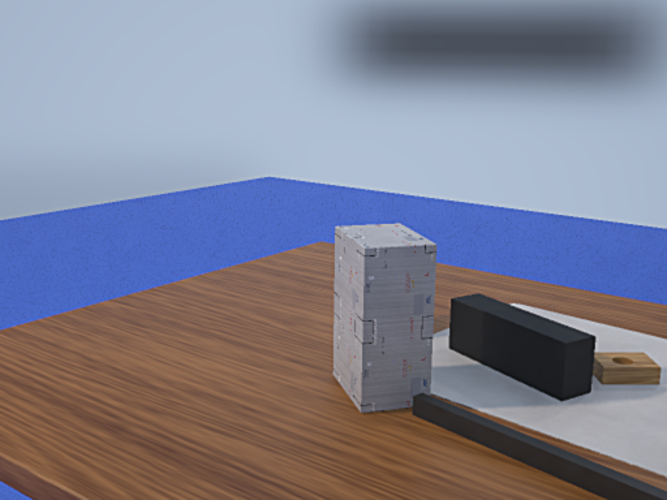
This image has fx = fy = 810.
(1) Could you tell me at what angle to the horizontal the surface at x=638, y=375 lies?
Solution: 90°
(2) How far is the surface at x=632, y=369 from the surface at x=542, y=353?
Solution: 4 in
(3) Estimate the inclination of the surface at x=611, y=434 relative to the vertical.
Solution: 90°
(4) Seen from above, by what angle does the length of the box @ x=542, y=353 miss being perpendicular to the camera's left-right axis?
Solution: 32°
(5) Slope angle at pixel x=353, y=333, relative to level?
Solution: 90°
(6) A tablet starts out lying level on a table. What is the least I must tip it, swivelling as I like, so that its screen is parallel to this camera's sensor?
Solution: 76°
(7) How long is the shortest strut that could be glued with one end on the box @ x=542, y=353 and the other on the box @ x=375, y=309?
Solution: 4 in
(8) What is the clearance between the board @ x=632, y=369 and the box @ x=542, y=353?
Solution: 1 in
